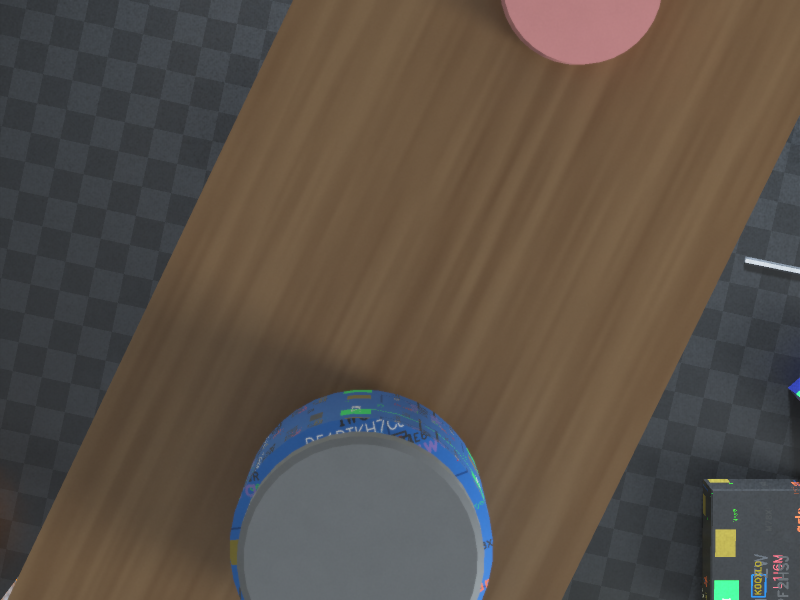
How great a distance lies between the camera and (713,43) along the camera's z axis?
34.20 inches

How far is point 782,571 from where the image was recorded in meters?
1.387

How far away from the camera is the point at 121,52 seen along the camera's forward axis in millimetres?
1404

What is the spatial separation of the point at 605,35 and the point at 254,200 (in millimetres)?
121

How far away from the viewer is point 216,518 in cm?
88.0

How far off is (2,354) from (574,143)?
0.605 metres

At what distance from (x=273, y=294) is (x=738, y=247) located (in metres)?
0.578

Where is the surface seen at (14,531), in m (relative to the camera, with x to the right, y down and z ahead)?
(-0.196, 0.117, 1.422)

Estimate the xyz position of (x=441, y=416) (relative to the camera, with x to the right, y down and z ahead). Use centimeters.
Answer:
(1.3, 3.6, 87.7)

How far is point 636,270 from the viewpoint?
87.4cm

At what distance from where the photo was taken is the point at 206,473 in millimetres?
878

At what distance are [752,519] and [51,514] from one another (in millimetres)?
581

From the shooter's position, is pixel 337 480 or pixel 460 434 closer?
pixel 337 480

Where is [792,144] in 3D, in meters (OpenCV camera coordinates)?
(0.197, -0.078, 1.408)

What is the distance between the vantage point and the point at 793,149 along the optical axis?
1.408 m

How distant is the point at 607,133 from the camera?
34.28 inches

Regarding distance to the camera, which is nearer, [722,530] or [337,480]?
[337,480]

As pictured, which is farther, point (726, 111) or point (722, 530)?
point (722, 530)

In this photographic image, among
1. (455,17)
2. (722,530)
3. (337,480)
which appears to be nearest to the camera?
(337,480)

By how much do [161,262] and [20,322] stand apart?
0.077 m

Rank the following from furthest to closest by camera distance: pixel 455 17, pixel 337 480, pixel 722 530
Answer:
pixel 722 530 → pixel 455 17 → pixel 337 480

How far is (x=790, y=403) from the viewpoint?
1418 mm
